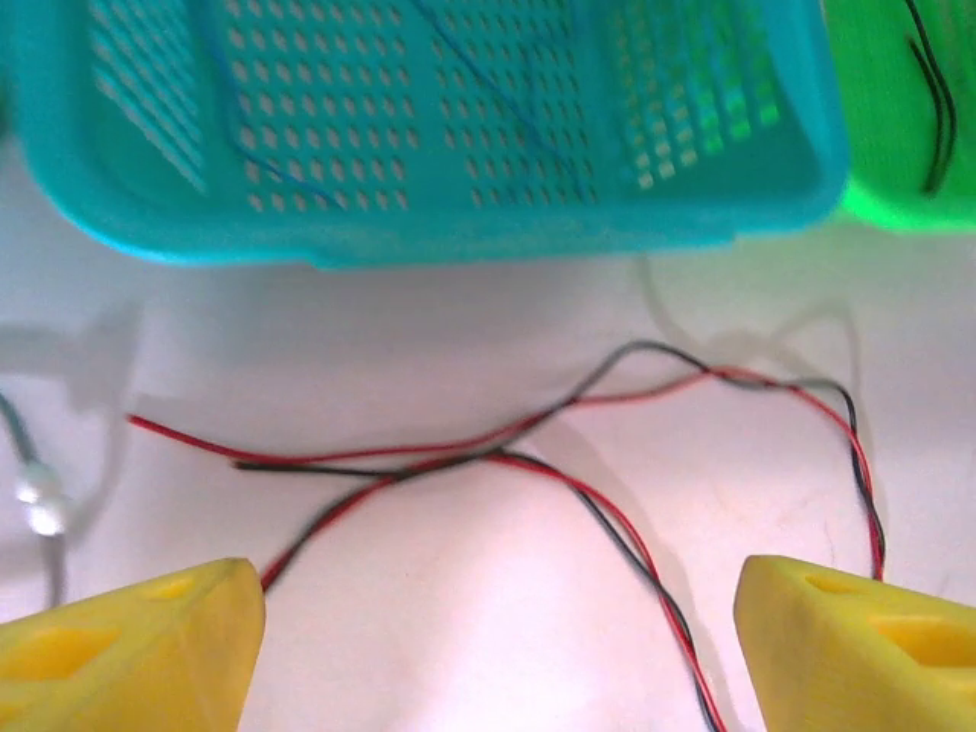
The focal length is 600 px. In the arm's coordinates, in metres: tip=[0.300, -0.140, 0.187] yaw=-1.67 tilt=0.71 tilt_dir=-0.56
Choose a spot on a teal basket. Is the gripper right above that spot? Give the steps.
Teal basket: pixel (340, 133)
Where the gripper would land: (353, 517)
Gap right in the picture ≈ -0.012 m
Gap up in the picture ≈ 0.167 m
Picture right, in the arm's axes = (cos(yaw), sin(yaw)) = (cos(-1.67), sin(-1.67)) = (-0.099, -0.995)
Picture up, in the arm's axes = (-sin(yaw), cos(yaw)) = (0.995, -0.099)
Move = gap right × picture right + gap up × picture up = -0.012 × (-0.099, -0.995) + 0.167 × (0.995, -0.099) = (0.167, -0.005) m
Goal = tip + move = (0.300, -0.140) + (0.167, -0.005) = (0.467, -0.145) m
Distance to move = √(0.167² + (-0.005)²) = 0.167 m
Lined up (within 0.02 m)? 0.167 ≥ 0.02, so no
